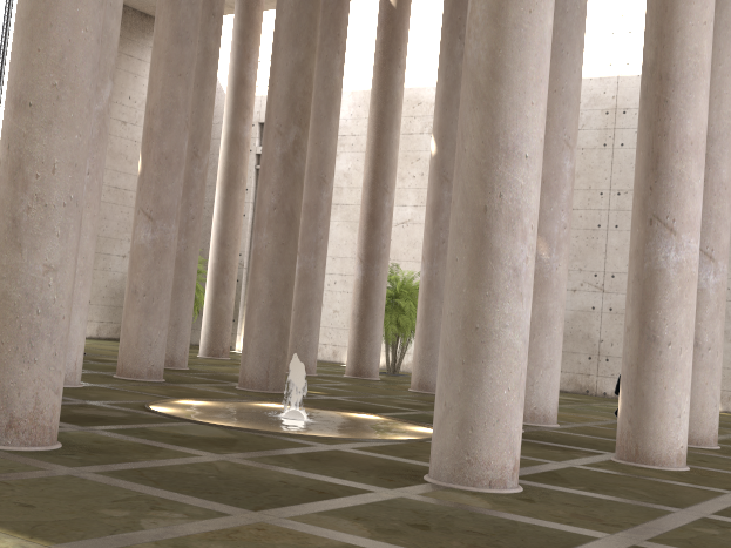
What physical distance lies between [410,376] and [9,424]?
1964cm

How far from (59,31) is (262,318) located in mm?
9230

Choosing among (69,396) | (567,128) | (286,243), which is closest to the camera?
(69,396)

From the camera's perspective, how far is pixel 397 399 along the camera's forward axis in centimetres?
1900

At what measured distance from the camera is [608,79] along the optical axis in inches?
1074

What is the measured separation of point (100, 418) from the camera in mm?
11617

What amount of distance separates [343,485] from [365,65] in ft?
78.5

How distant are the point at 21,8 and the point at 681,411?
8.48m

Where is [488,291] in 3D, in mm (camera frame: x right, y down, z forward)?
(1083, 152, 9288)

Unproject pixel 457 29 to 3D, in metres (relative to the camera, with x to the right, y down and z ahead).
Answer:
(1.93, -5.16, 21.93)

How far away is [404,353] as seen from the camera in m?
27.9

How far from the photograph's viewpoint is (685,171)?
1245 centimetres

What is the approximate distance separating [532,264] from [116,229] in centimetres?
2471

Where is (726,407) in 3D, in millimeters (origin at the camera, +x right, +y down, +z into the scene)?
(8451, 3118, 25138)

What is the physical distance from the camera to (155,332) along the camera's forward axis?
17.6 m

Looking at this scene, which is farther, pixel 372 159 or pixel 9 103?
pixel 372 159

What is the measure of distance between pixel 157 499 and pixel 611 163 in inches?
854

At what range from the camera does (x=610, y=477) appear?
1110 centimetres

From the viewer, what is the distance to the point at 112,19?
15235mm

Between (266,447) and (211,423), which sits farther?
(211,423)

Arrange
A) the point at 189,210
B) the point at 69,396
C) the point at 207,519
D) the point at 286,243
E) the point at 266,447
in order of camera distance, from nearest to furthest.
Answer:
1. the point at 207,519
2. the point at 266,447
3. the point at 69,396
4. the point at 286,243
5. the point at 189,210

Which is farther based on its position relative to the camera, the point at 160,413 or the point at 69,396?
the point at 69,396

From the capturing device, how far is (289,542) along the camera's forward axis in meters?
6.37
